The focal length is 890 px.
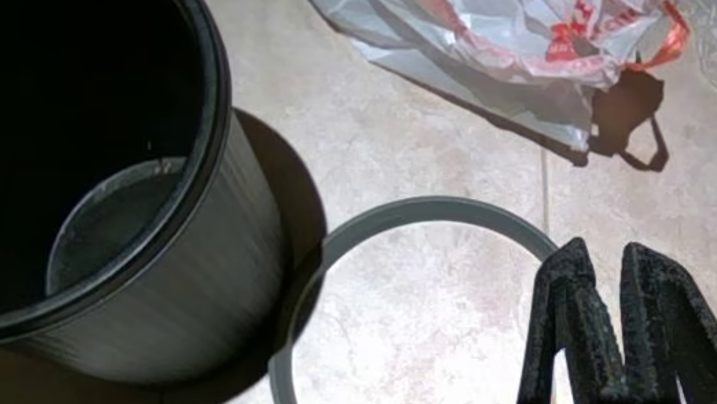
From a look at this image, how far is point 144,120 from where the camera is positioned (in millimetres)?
746

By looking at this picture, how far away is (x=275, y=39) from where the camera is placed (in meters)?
0.82

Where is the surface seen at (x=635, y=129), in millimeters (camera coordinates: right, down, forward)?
(234, -63, 740)

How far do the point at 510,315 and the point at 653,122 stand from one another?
0.21 m

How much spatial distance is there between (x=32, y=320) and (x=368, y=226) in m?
0.33

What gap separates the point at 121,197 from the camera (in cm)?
78.4

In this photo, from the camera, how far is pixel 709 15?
76.0 centimetres

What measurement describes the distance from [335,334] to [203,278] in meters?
0.18

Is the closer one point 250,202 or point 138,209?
point 250,202

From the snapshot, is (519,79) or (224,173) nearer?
(224,173)

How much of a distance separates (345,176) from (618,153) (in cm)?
23.0

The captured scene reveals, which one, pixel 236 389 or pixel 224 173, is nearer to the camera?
pixel 224 173

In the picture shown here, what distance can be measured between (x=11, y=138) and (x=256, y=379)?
242mm

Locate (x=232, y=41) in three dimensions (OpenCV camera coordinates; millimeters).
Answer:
(-105, -136, 830)

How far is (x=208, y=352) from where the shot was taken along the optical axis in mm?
661

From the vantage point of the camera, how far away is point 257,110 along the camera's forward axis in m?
0.80

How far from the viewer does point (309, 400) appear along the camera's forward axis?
0.69 metres

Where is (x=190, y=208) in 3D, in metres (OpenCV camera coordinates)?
(-0.084, 0.005, 0.486)

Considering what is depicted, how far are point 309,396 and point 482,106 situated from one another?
0.27 m

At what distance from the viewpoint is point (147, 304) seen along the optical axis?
51.9 cm

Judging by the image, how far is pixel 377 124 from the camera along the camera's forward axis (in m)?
0.78
